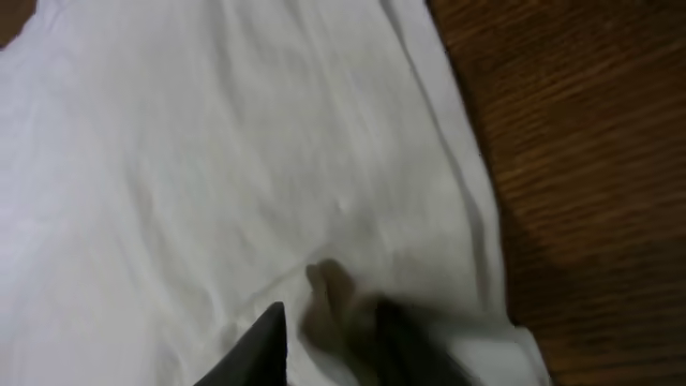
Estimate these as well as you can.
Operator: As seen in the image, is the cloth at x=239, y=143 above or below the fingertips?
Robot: Above.
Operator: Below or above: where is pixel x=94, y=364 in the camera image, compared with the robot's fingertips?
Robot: Below.
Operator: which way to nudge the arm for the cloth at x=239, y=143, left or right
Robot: Left.
